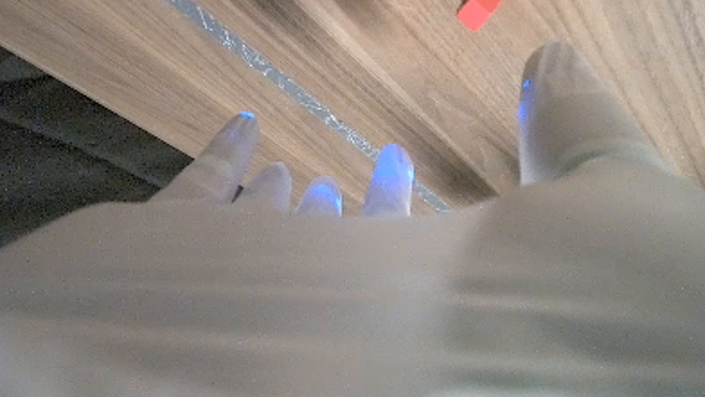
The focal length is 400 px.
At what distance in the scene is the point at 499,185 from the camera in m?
0.365

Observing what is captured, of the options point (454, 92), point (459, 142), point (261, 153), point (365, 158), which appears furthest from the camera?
point (261, 153)

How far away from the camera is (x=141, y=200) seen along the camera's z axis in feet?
1.545

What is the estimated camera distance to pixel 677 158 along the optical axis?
0.885ft

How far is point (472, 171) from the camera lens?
354mm

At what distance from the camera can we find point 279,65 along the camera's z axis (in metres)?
0.292

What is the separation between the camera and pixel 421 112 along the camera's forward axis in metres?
0.297

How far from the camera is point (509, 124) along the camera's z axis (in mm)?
283

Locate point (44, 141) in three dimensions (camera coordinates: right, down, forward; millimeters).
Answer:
(-326, -57, 407)

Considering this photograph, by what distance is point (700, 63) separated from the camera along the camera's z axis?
0.202 m

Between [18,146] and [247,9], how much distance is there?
1.035ft

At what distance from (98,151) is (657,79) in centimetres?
50.5

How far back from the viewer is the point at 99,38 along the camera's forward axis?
320mm

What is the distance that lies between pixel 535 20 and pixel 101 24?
31.1 centimetres

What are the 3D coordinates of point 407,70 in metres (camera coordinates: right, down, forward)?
(0.036, -0.079, 0.261)

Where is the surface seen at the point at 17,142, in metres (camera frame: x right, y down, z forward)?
(-0.342, -0.053, 0.392)

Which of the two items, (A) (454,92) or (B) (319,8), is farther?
(A) (454,92)

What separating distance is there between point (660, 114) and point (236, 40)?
0.896 ft

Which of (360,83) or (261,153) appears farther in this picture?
(261,153)

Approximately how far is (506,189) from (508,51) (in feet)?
0.546

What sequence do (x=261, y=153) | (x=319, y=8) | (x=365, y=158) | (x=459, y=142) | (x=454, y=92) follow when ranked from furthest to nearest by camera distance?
(x=261, y=153) > (x=365, y=158) > (x=459, y=142) > (x=454, y=92) > (x=319, y=8)

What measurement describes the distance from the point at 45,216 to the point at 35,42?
16.3 centimetres
